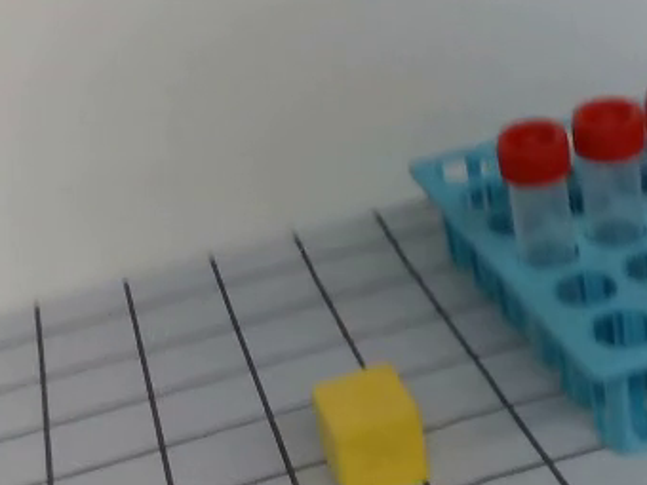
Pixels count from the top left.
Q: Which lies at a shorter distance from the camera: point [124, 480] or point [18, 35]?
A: point [124, 480]
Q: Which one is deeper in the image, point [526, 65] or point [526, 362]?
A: point [526, 65]
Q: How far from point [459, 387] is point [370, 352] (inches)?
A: about 2.1 inches
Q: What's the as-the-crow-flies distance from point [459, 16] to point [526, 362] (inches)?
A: about 8.2 inches
